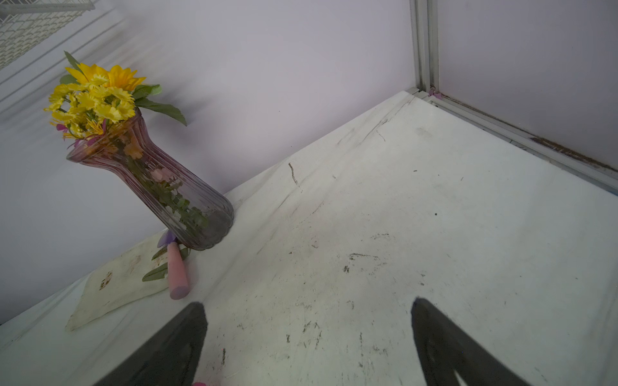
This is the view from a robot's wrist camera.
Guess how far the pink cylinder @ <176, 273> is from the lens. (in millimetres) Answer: 343 millimetres.
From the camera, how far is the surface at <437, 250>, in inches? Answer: 9.2 inches.
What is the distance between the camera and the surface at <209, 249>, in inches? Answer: The depth is 15.1 inches.
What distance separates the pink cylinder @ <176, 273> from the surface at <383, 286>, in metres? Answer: Roughly 0.310 metres in a straight line.
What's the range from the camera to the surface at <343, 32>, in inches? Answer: Somewhere near 15.3 inches.
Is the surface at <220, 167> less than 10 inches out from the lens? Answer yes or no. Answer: no
